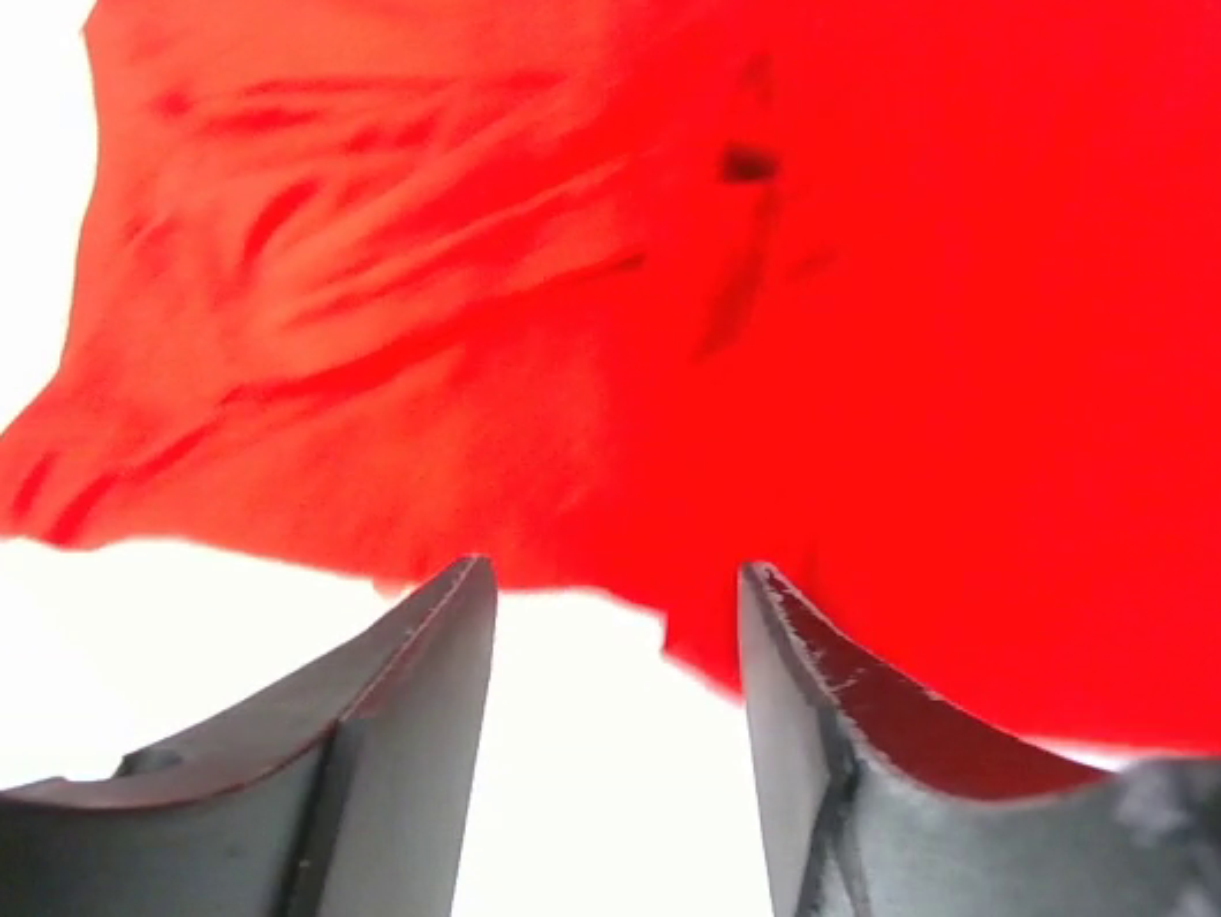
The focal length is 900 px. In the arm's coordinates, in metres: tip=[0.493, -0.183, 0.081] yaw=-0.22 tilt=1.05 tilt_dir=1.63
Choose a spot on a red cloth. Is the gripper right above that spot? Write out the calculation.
Red cloth: pixel (897, 238)
Where the gripper would land: (736, 575)
Gap right in the image ≈ 0.038 m
Gap up in the image ≈ 0.072 m
Image right, in the arm's axes = (cos(yaw), sin(yaw)) = (cos(-0.22), sin(-0.22)) = (0.976, -0.218)
Image up, in the arm's axes = (-sin(yaw), cos(yaw)) = (0.218, 0.976)
Move = gap right × image right + gap up × image up = 0.038 × (0.976, -0.218) + 0.072 × (0.218, 0.976) = (0.053, 0.062) m
New position = tip + move = (0.493, -0.183) + (0.053, 0.062) = (0.546, -0.121) m
Distance to move = √(0.053² + 0.062²) = 0.082 m
Lined up (within 0.02 m)? 0.082 ≥ 0.02, so no
